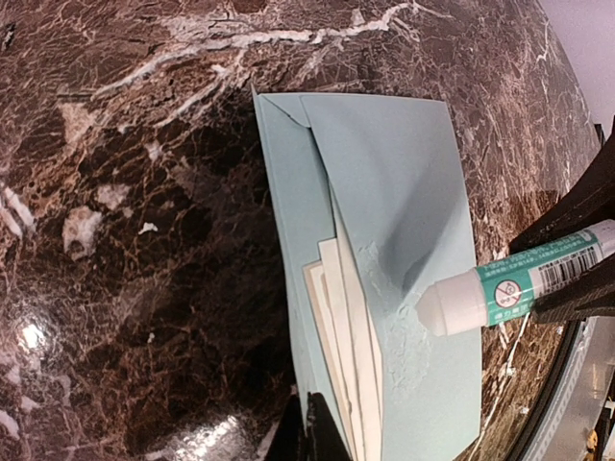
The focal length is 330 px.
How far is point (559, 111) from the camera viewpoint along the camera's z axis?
0.280 m

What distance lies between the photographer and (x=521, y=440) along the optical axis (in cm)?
21.6

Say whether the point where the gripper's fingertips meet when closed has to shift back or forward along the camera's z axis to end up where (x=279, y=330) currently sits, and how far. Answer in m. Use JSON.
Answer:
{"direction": "forward", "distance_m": 0.024}

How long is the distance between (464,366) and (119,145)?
20.1cm

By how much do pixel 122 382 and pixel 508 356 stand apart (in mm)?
237

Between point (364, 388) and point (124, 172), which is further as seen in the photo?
point (364, 388)

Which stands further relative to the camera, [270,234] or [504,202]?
[504,202]

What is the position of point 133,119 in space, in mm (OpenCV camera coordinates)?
(-55, -37, 96)

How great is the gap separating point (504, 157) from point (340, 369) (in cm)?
18.3

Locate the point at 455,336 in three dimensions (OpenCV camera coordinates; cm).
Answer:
(8.5, 5.7, 16.0)

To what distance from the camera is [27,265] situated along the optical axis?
0.257 feet

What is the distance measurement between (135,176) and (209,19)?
6.9 cm

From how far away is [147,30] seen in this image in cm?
9.7

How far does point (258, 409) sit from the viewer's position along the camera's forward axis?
4.36 inches

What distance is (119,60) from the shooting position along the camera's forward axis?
0.093m

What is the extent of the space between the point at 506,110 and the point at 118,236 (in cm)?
26.1

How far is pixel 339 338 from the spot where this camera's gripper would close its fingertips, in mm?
37

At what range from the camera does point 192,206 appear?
0.343 feet

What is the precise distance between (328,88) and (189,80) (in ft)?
0.190

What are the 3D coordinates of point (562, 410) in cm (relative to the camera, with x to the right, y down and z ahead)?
(31.8, 21.6, 26.8)

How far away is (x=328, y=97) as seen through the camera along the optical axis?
130mm

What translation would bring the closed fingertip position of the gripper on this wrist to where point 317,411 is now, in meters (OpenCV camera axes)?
(0.002, -0.007, -0.014)

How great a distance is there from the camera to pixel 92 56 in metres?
0.088

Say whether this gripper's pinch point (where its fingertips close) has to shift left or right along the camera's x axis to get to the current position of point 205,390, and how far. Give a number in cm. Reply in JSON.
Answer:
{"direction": "left", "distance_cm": 3.5}

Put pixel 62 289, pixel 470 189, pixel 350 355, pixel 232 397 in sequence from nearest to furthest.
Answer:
pixel 62 289 < pixel 232 397 < pixel 350 355 < pixel 470 189

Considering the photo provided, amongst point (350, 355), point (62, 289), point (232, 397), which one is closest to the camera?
point (62, 289)
